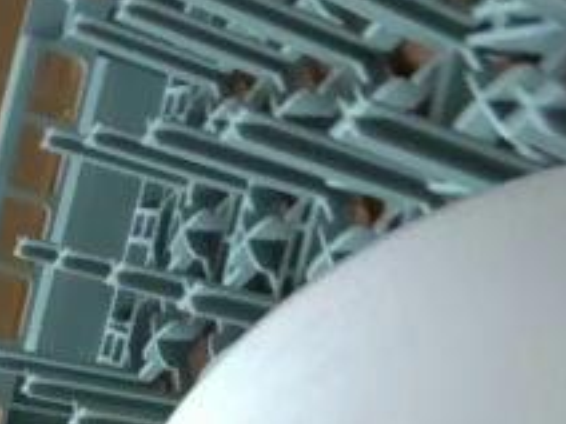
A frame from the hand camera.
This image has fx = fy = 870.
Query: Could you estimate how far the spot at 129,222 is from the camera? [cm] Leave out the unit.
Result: 46.6
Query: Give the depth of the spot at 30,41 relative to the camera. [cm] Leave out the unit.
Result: 44.1
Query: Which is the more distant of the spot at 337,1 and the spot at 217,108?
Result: spot at 217,108
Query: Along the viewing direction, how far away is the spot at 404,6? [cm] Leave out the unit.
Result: 30.1
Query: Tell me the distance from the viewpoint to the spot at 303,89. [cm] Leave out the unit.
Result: 39.9
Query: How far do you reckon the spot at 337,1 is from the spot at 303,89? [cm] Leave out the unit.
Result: 11.2
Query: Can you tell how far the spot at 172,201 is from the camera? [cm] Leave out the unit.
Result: 44.3
